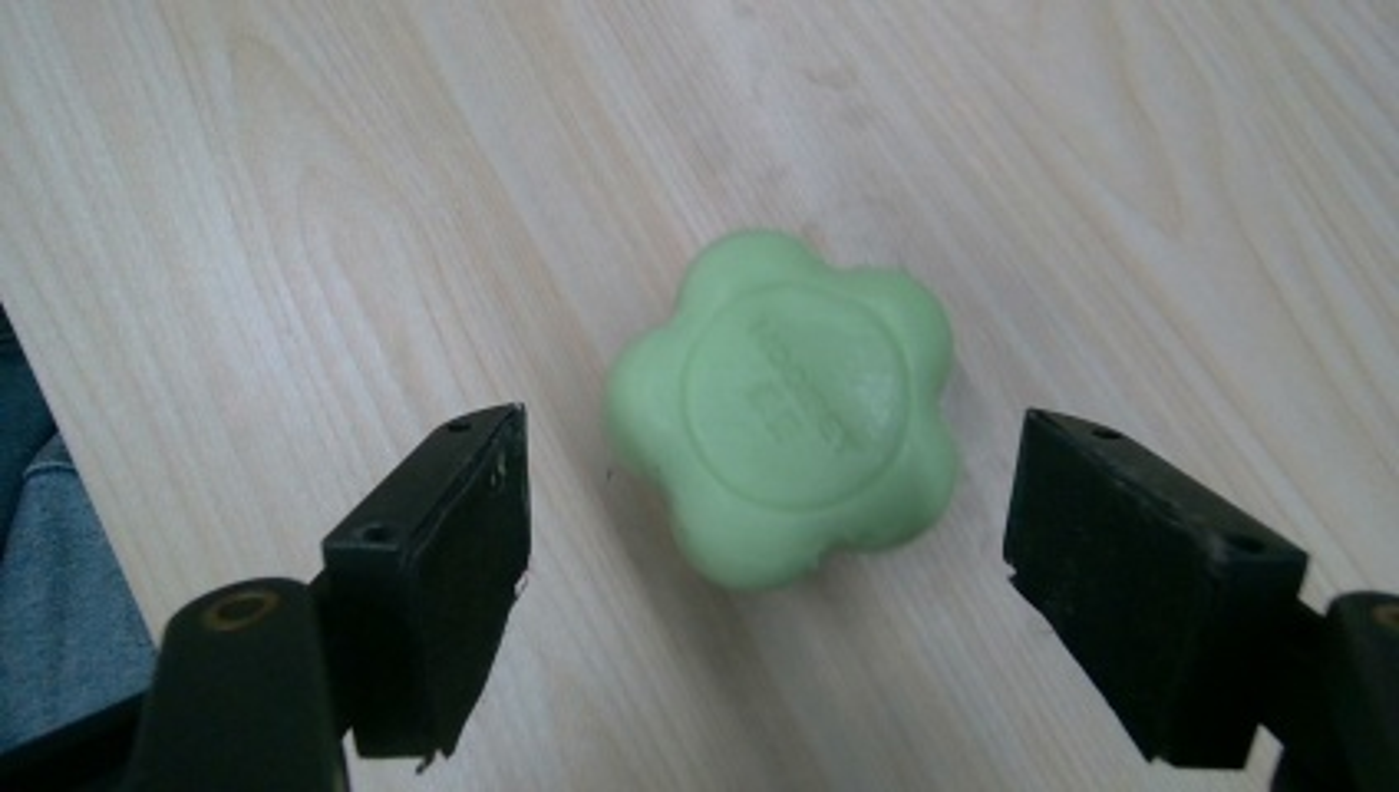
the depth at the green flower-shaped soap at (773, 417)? 120 mm
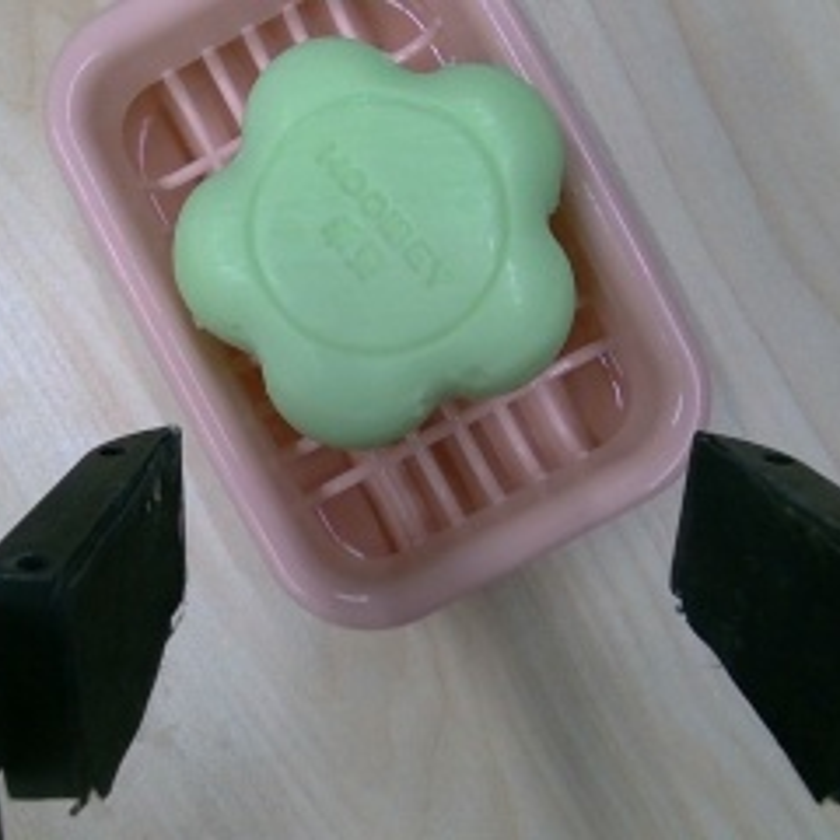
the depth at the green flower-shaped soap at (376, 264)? 113 mm
